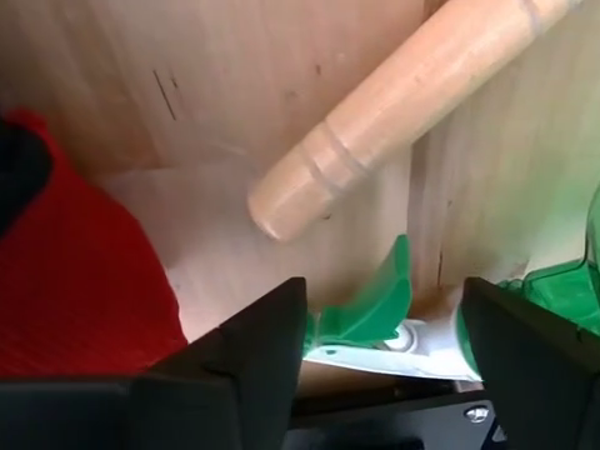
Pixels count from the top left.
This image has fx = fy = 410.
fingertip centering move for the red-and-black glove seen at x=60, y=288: Left by 6.3 centimeters and up by 2.0 centimeters
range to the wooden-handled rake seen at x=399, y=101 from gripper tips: 5.3 centimeters
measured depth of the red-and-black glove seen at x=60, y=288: 7.3 centimeters
